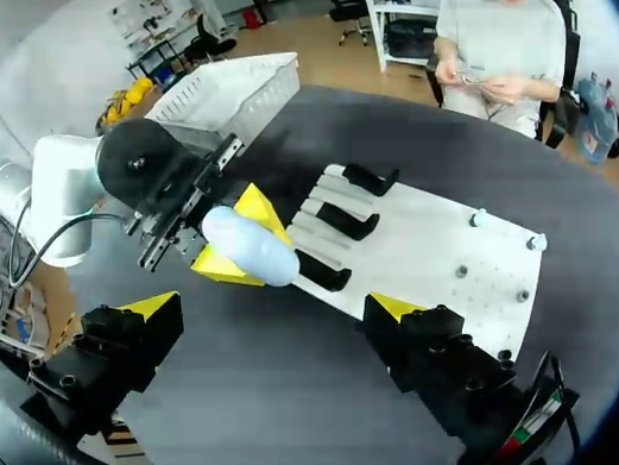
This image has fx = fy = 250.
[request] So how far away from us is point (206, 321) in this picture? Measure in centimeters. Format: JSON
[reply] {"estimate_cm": 27.2}
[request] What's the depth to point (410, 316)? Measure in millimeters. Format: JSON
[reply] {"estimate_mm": 90}
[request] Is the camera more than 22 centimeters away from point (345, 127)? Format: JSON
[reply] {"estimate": true}
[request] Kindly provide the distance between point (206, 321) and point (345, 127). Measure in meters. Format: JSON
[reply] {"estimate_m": 0.340}
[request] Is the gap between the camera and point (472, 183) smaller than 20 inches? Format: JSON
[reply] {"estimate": true}
